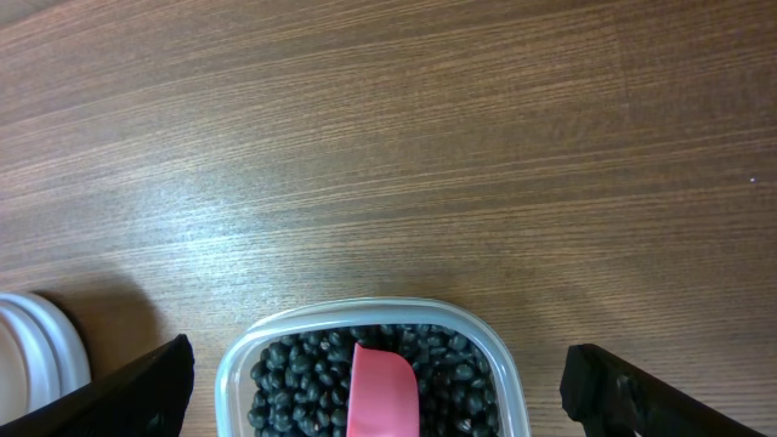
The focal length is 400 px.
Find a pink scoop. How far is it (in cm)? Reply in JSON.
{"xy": [383, 389], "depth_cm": 19.3}
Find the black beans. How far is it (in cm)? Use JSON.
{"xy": [305, 369], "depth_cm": 21.3}
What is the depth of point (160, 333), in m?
0.31
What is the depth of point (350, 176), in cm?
27.6
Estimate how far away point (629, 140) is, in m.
0.23
